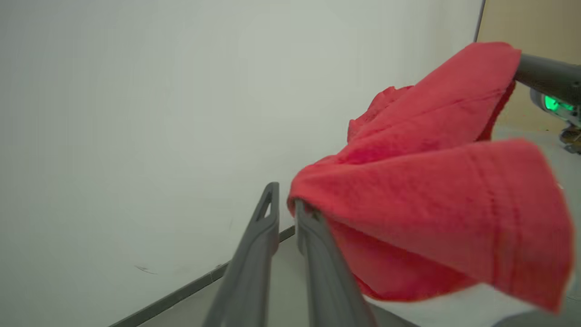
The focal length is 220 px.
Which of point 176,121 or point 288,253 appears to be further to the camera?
point 288,253

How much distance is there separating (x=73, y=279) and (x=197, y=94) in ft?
1.891

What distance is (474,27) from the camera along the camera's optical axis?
4.623 ft

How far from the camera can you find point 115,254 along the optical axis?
581 mm

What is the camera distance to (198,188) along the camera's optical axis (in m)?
0.666

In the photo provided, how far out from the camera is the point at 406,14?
0.943 m

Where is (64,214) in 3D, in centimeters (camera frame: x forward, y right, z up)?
(48.9, -52.6, -9.8)

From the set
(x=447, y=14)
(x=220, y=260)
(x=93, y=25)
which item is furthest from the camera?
(x=447, y=14)

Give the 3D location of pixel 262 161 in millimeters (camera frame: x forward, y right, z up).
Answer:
(769, -95, 42)

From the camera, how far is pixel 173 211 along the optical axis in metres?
0.641

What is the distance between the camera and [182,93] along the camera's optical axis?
0.562m

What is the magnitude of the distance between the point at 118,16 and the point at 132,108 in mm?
192

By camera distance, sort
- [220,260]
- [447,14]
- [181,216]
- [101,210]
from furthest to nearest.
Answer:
1. [447,14]
2. [220,260]
3. [181,216]
4. [101,210]

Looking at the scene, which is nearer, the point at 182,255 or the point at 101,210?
the point at 101,210

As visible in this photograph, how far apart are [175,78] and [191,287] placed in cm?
66.6

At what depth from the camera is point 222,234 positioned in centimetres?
77.0

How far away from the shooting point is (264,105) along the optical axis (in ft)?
2.307

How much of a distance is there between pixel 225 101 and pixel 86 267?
57.5 centimetres

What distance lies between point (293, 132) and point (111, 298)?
2.495 feet

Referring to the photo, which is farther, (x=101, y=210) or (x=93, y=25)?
(x=101, y=210)

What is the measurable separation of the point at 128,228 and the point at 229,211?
290mm

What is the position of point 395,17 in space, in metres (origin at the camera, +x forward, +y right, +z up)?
(0.904, 0.445, 0.660)

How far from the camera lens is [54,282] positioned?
51.1cm
